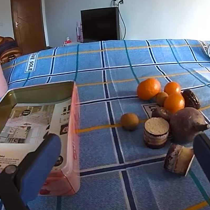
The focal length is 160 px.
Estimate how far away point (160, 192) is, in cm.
14.2
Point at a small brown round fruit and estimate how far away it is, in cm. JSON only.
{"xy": [129, 121], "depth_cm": 23.0}
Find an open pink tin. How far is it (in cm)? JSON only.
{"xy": [26, 127], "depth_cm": 23.3}
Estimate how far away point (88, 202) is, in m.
0.133
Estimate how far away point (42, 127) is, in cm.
23.8
